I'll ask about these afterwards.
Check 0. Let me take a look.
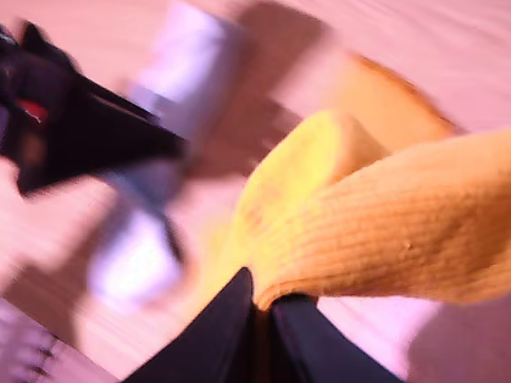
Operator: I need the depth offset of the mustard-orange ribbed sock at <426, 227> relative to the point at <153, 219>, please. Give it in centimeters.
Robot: -26.5
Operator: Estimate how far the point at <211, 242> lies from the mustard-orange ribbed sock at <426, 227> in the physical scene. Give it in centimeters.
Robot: 26.6
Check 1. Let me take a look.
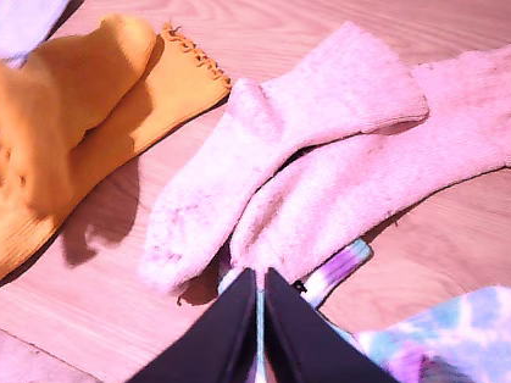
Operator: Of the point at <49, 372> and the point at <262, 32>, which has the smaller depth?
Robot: point at <262, 32>
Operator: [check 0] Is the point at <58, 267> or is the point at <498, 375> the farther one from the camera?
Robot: point at <58, 267>
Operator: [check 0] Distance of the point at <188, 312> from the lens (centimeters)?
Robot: 36.7
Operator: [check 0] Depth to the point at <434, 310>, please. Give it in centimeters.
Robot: 28.2
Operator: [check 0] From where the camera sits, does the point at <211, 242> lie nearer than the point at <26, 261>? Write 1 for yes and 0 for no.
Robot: 1
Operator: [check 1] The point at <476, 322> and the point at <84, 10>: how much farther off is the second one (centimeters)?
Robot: 17.8
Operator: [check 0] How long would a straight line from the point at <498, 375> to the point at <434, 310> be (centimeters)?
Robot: 3.9
